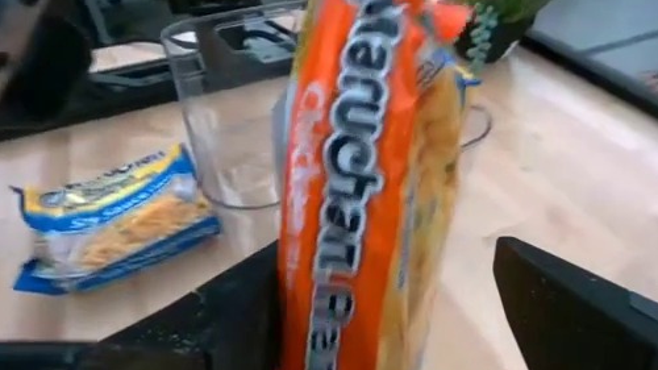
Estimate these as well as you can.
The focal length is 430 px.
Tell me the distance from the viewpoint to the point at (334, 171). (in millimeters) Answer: 76
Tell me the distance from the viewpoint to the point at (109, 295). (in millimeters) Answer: 293
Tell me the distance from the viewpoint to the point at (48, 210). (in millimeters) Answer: 315
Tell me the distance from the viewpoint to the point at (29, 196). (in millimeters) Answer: 323
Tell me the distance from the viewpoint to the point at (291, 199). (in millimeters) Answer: 80
